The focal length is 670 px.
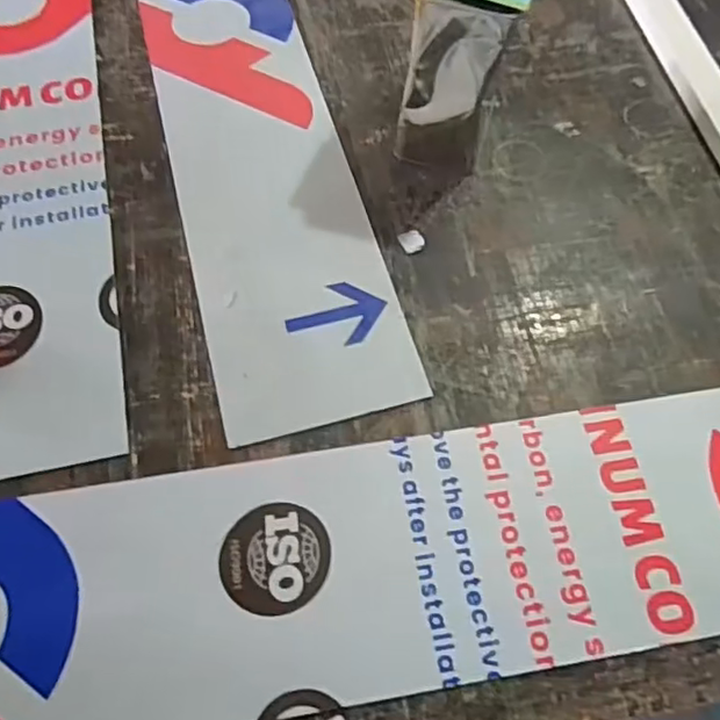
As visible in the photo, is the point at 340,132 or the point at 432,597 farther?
the point at 340,132

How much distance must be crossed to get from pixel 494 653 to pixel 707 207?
58.1 cm

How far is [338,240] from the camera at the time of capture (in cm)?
77.1

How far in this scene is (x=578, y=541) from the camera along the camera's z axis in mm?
637

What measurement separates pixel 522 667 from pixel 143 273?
548 mm

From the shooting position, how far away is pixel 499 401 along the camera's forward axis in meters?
0.702

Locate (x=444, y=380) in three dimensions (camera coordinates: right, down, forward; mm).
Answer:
(88, 21, 711)

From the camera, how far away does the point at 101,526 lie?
0.748m

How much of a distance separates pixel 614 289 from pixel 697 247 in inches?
4.83

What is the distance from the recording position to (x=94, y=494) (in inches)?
29.51

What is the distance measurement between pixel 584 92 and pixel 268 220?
0.478m

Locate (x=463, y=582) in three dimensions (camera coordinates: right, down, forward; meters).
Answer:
(0.094, 0.200, 0.621)

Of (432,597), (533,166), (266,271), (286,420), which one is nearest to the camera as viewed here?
(432,597)

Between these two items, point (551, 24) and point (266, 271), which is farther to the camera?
point (551, 24)

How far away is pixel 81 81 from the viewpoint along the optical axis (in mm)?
867

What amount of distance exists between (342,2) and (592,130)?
41.4cm

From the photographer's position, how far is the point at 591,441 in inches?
26.76

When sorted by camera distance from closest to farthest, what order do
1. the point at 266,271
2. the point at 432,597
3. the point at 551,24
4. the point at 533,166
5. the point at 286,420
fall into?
the point at 432,597, the point at 286,420, the point at 266,271, the point at 533,166, the point at 551,24

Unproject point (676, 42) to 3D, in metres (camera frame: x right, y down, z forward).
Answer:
(0.443, -0.444, 0.921)

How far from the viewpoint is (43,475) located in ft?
2.148

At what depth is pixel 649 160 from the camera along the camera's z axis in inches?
33.38

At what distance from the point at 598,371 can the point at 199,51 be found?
67.4 centimetres

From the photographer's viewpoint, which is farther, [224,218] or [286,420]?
[224,218]
